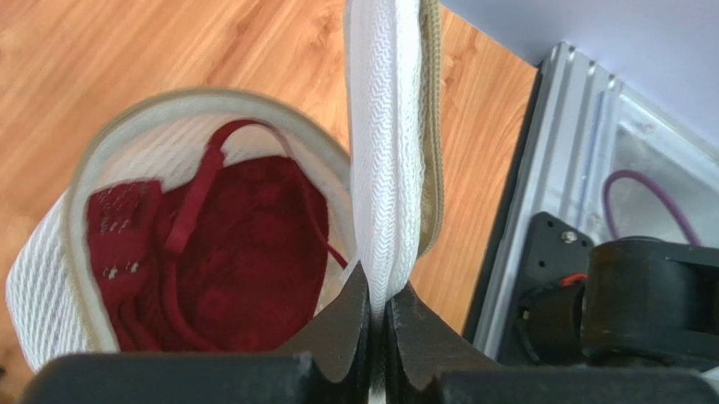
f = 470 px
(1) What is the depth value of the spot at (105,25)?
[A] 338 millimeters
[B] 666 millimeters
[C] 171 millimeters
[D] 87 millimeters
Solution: A
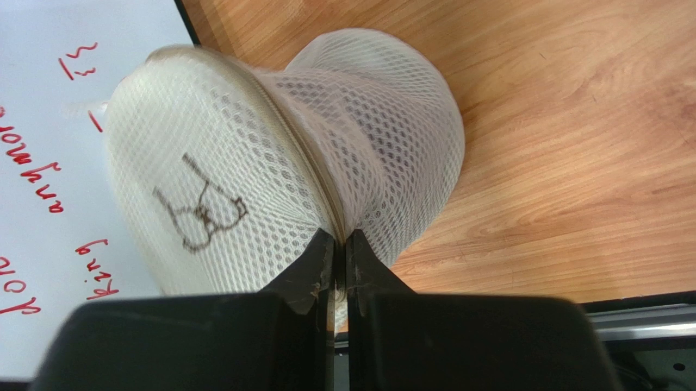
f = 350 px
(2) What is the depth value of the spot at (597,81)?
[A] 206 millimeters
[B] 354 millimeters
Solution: A
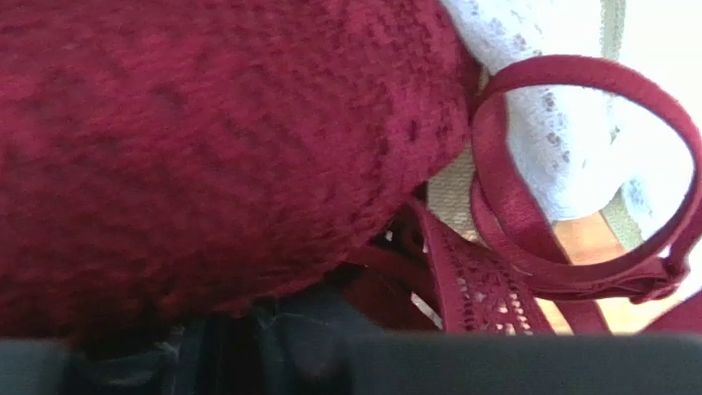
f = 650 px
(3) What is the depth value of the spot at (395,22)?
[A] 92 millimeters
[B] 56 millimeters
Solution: A
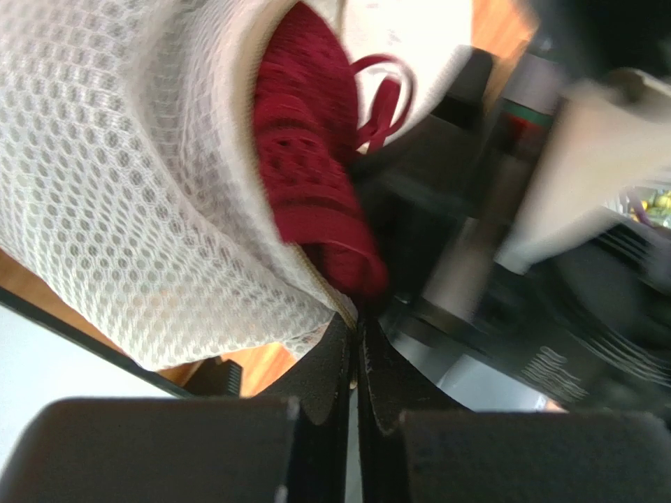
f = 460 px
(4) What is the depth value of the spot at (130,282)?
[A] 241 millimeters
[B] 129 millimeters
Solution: B
